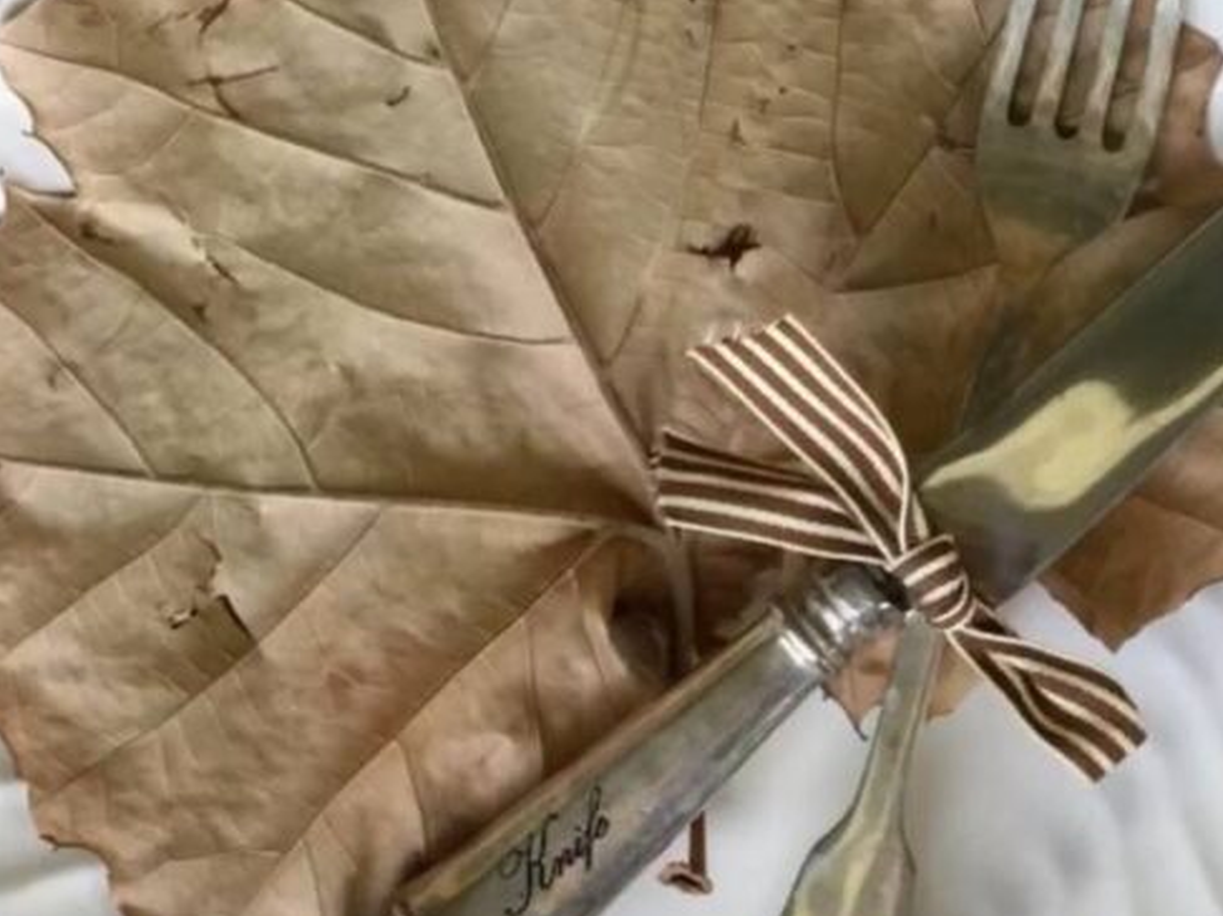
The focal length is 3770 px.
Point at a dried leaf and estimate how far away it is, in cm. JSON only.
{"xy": [446, 290], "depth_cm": 53.5}
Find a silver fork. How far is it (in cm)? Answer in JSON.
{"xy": [869, 869], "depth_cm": 51.6}
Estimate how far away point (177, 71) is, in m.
0.544
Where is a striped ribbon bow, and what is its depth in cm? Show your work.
Pixel: (871, 529)
Opposite edges: (695, 358), (1123, 756)
Span in pixels = √((1123 - 695)² + (756 - 358)²) = 584 px
Physical span ≈ 7.8 cm
Distance = focal length × physical span / span in pixels = 3770 × 7.8 / 584 = 50.4 cm
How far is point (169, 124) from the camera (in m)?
0.542
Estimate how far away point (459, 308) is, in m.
0.535
